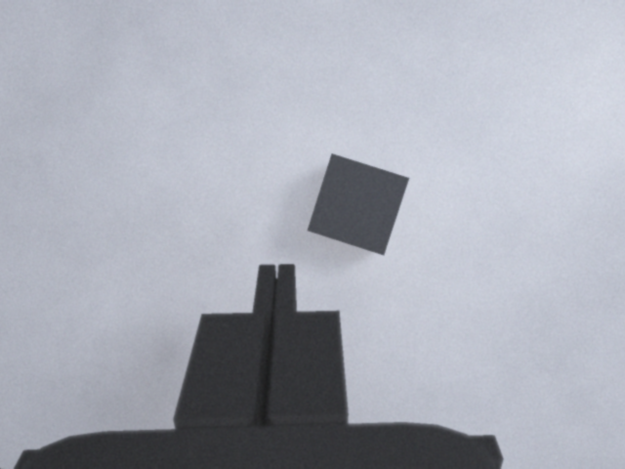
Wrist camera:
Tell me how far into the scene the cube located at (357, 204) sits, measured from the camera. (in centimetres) 18.1 centimetres
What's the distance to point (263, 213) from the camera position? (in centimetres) 21.5 centimetres
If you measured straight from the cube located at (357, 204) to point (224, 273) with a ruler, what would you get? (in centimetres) 7.1 centimetres
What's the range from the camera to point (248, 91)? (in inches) 8.4 inches
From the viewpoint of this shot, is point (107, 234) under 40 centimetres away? yes
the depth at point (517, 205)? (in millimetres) 204 millimetres
